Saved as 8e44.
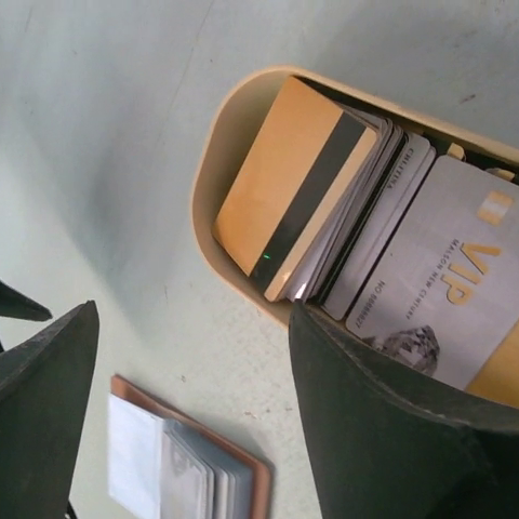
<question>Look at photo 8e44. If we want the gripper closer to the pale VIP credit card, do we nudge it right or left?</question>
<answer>right</answer>
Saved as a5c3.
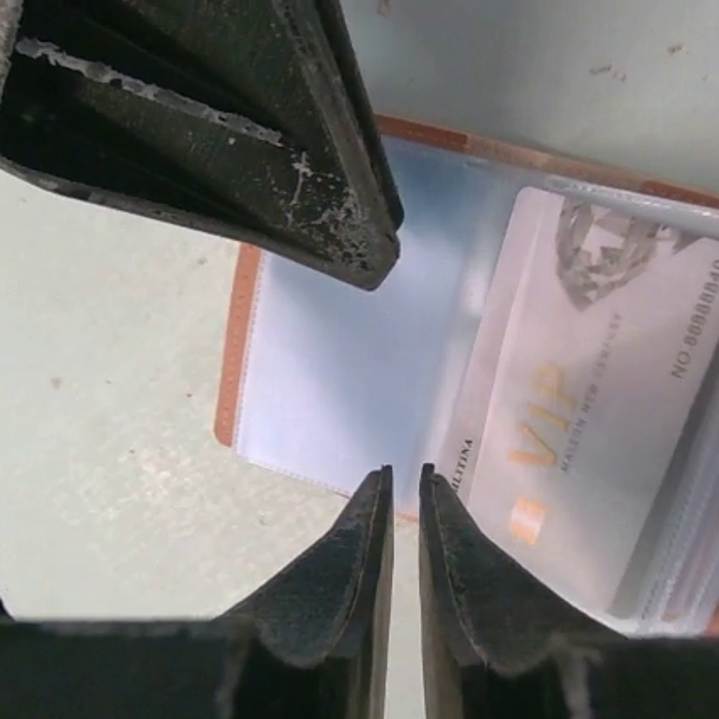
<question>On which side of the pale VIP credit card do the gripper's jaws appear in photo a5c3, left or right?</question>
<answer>left</answer>
